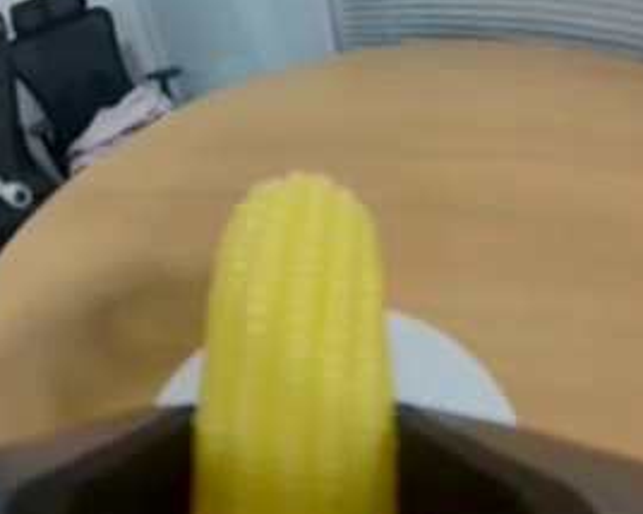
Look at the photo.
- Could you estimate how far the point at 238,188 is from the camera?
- 11.9 in
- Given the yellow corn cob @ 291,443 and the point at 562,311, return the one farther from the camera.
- the point at 562,311
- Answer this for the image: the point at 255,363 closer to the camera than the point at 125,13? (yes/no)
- yes
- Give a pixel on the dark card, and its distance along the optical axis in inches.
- I don't see the dark card anywhere in the frame.
